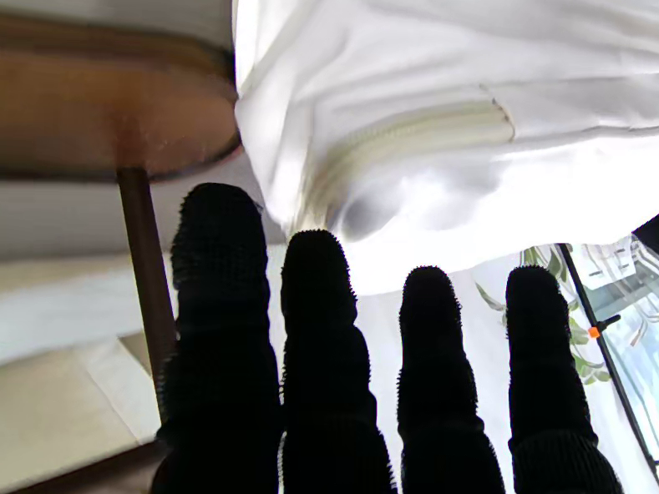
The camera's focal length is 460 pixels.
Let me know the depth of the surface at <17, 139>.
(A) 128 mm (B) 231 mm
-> B
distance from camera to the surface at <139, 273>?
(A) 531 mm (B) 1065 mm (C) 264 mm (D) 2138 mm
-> C
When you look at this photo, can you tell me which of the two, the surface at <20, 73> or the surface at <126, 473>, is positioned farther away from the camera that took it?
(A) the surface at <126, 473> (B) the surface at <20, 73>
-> A
